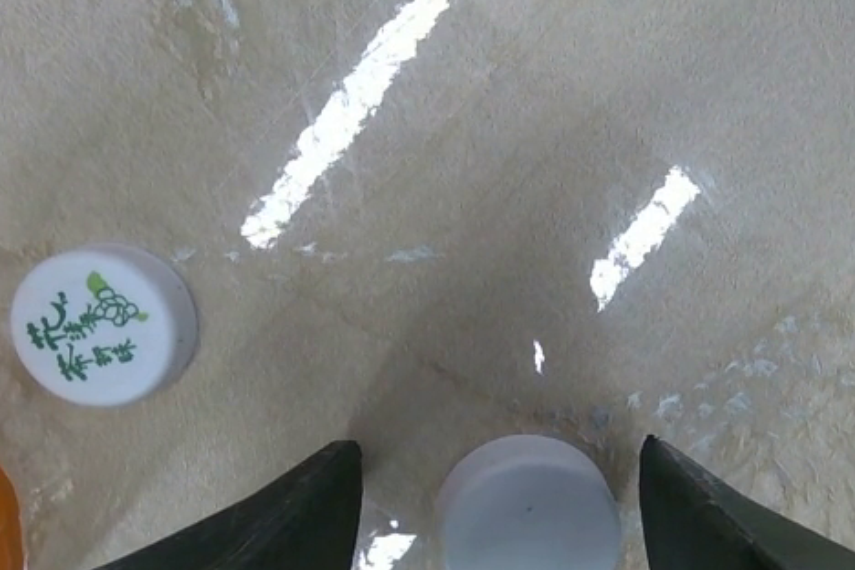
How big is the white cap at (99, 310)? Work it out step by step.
Real size ≈ 2.8 cm
Edges: (79, 250), (129, 400)
Apparent size = √((129 − 79)² + (400 − 250)²) = 158 px
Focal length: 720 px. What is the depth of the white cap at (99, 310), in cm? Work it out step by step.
Distance = focal length × real size / apparent size = 720 × 2.8 / 158 = 12.8 cm
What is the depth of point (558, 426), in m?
0.156
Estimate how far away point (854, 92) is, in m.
0.144
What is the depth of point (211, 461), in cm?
15.0
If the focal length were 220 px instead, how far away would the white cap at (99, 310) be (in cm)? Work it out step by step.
Distance = focal length × real size / apparent size = 220 × 2.8 / 158 = 3.9 cm
